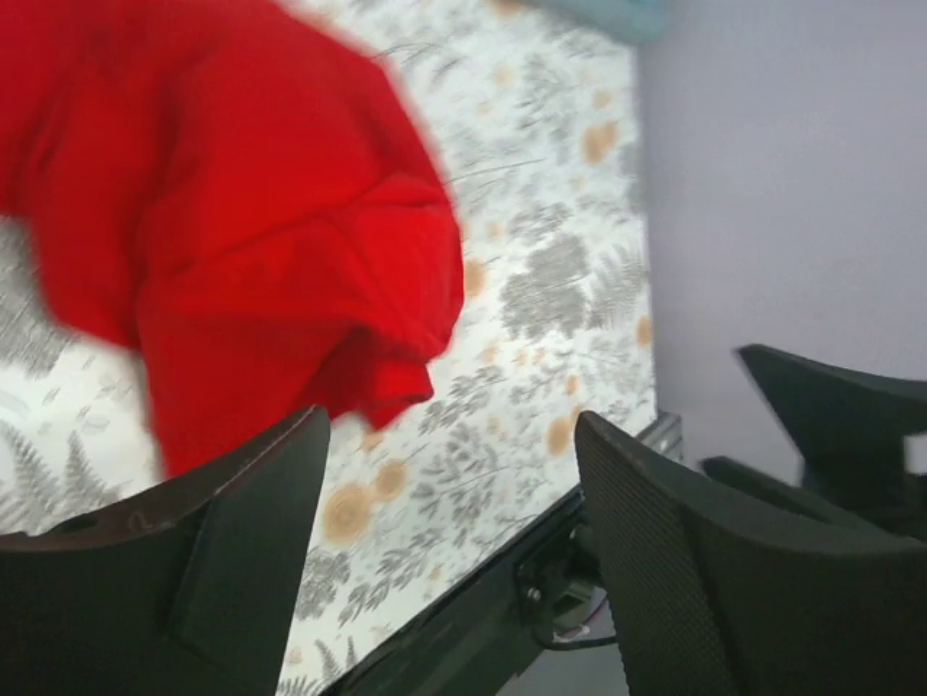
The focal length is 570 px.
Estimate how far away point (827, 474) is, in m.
0.299
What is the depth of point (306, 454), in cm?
13.1
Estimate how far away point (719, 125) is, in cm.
64.3
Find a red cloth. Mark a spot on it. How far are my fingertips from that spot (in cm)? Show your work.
Where the fingertips would meet: pixel (447, 422), depth ≈ 14.9 cm
Red cloth: pixel (220, 174), depth ≈ 24.4 cm
Forward = object depth − fingertip depth = 24.4 − 14.9 = 9.5 cm
Right of the fingertips ≈ -9.9 cm
Down from the fingertips ≈ -9.5 cm
Distance = √(forward² + right² + down²) = √(9.5² + (-9.9)² + (-9.5)²) = 16.7 cm
